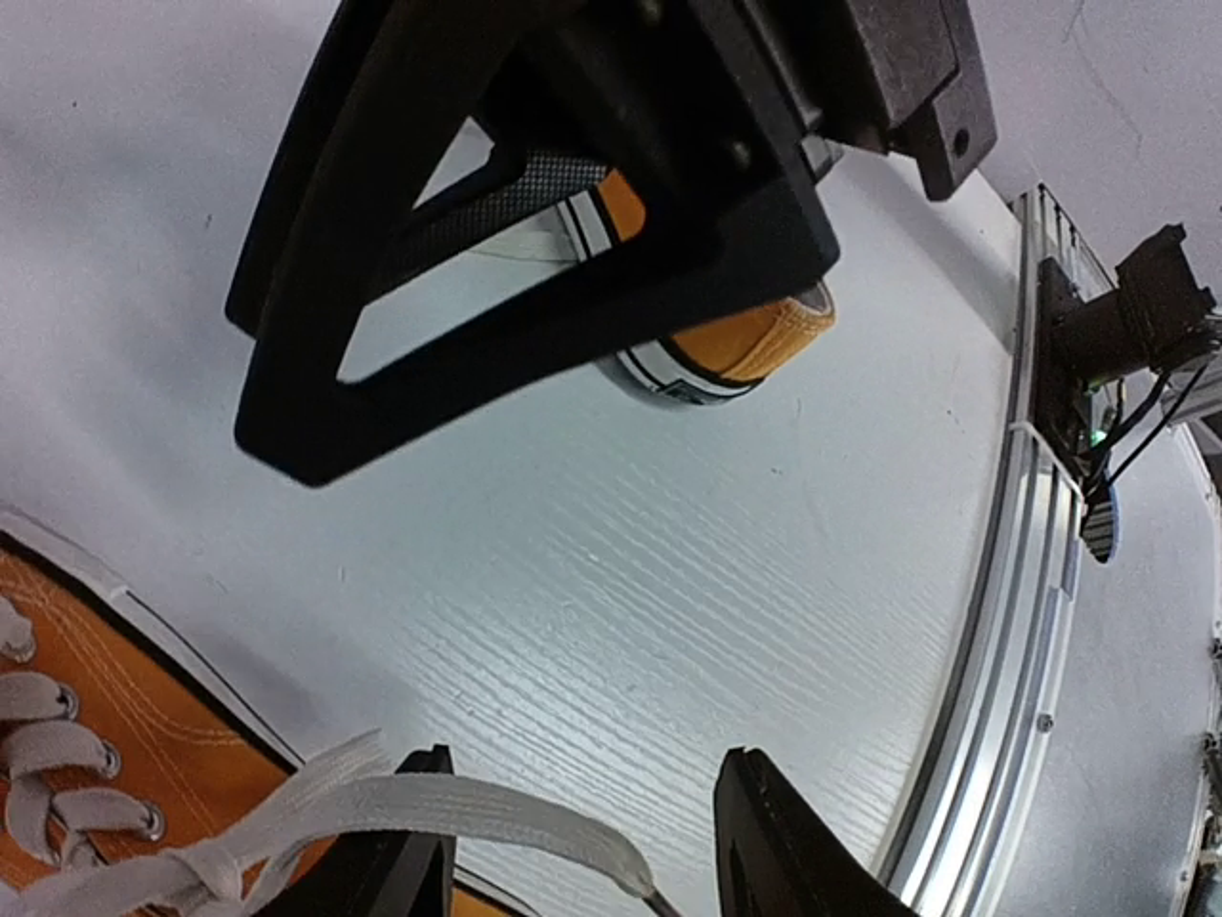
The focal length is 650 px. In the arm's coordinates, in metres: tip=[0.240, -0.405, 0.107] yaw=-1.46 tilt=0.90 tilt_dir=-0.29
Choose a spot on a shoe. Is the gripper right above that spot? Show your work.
Shoe: pixel (711, 363)
Spot straight below the gripper: (448, 727)
Offset right in the picture ≈ 0.070 m
Offset up in the picture ≈ 0.115 m
Picture right, in the arm's axes = (cos(yaw), sin(yaw)) = (cos(-1.46), sin(-1.46)) = (0.111, -0.994)
Picture up, in the arm's axes = (-sin(yaw), cos(yaw)) = (0.994, 0.111)
Move = offset right * picture right + offset up * picture up = 0.070 * (0.111, -0.994) + 0.115 * (0.994, 0.111) = (0.122, -0.057) m
Target = tip + move = (0.240, -0.405) + (0.122, -0.057) = (0.362, -0.462) m
Length of the move = sqrt(0.122^2 + (-0.057)^2) = 0.135 m
Lined up (within 0.02 m)? 0.135 >= 0.02, so no
